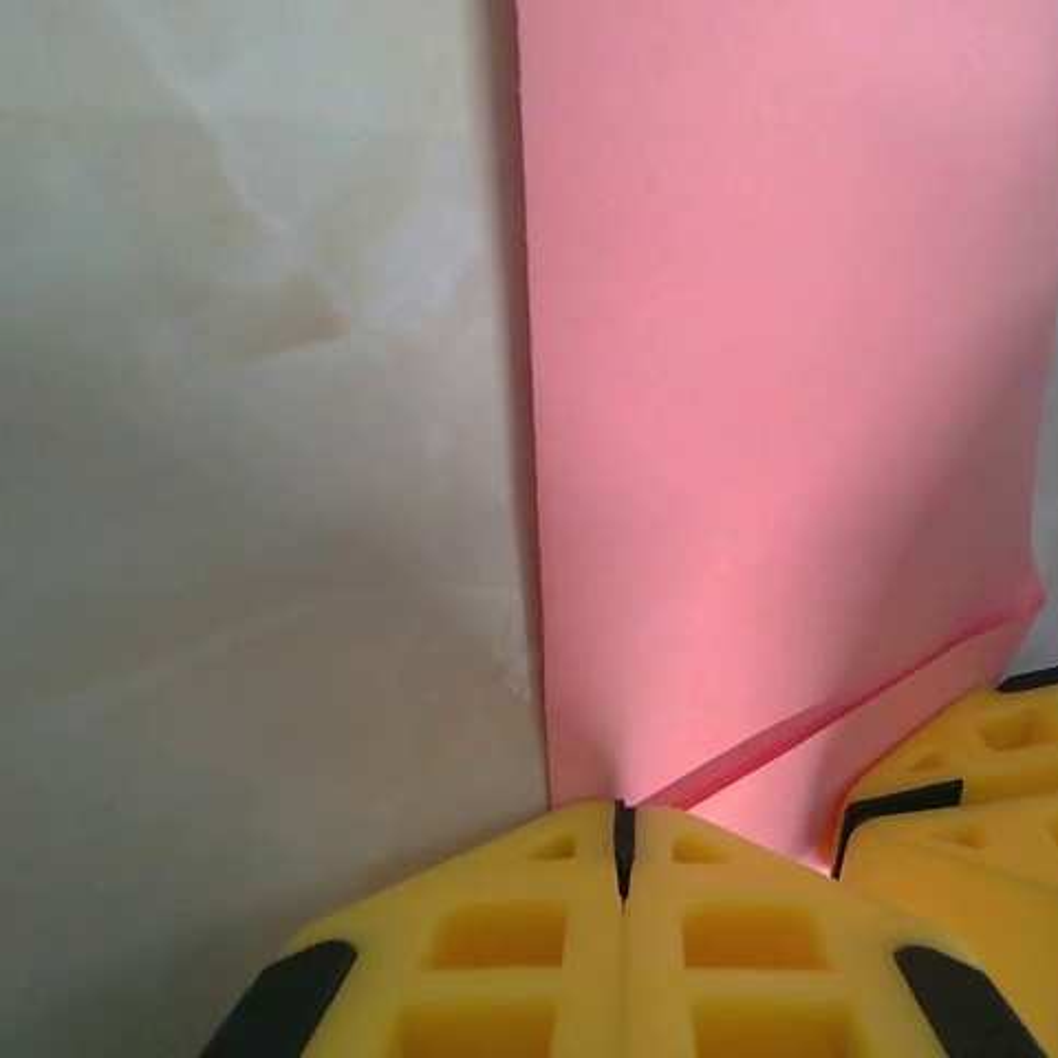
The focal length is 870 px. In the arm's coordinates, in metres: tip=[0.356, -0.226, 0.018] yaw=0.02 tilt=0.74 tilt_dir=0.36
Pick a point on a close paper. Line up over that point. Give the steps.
Close paper: at (810, 331)
Where the gripper would land: (602, 837)
Error right in the image: about 0.029 m
Error up in the image: about 0.055 m
Image right, in the arm's axes = (cos(yaw), sin(yaw)) = (cos(0.02), sin(0.02)) = (1.000, 0.020)
Image up, in the arm's axes = (-sin(yaw), cos(yaw)) = (-0.020, 1.000)
Move = error right * image right + error up * image up = 0.029 * (1.000, 0.020) + 0.055 * (-0.020, 1.000) = (0.028, 0.056) m
Goal = tip + move = (0.356, -0.226) + (0.028, 0.056) = (0.384, -0.170) m
Length of the move = sqrt(0.028^2 + 0.056^2) = 0.063 m
Lined up already (within 0.02 m)? 0.063 >= 0.02, so no
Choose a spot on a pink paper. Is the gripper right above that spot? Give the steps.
Pink paper: at (810, 397)
Where the gripper would land: (602, 837)
Error right in the image: about 0.030 m
Error up in the image: about 0.048 m
Image right, in the arm's axes = (cos(yaw), sin(yaw)) = (cos(0.02), sin(0.02)) = (1.000, 0.020)
Image up, in the arm's axes = (-sin(yaw), cos(yaw)) = (-0.020, 1.000)
Move = error right * image right + error up * image up = 0.030 * (1.000, 0.020) + 0.048 * (-0.020, 1.000) = (0.029, 0.049) m
Goal = tip + move = (0.356, -0.226) + (0.029, 0.049) = (0.385, -0.177) m
Length of the move = sqrt(0.029^2 + 0.049^2) = 0.057 m
Lined up (within 0.02 m)? 0.057 >= 0.02, so no
